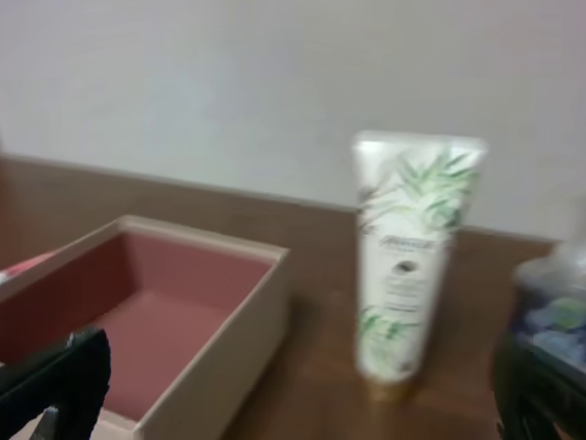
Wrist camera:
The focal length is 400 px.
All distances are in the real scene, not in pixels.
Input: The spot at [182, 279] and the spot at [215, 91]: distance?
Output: Around 370 millimeters.
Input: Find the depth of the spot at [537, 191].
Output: Around 527 millimeters.
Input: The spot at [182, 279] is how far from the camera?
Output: Around 414 millimeters.
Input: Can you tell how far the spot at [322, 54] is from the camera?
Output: Around 564 millimeters.
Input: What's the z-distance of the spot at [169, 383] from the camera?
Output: Around 332 millimeters.
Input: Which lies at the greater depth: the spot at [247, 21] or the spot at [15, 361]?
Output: The spot at [247, 21].
